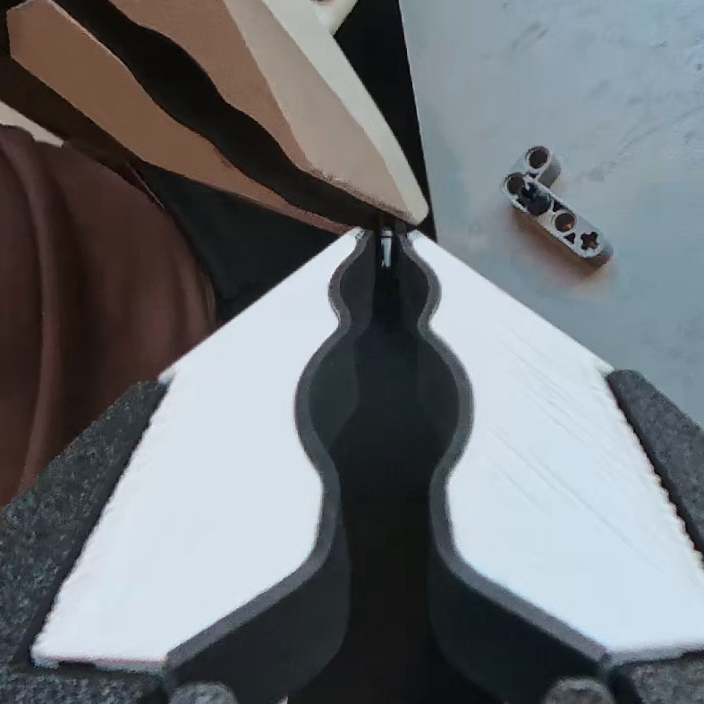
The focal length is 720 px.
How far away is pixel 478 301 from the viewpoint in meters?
0.11

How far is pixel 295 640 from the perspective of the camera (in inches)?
2.82

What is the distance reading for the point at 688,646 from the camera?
0.06 metres

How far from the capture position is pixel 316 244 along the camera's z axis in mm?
361

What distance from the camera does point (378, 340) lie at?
20.6 centimetres

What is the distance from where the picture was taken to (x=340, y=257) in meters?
0.12

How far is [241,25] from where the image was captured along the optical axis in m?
0.13

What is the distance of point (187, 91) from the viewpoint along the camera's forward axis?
0.15 metres
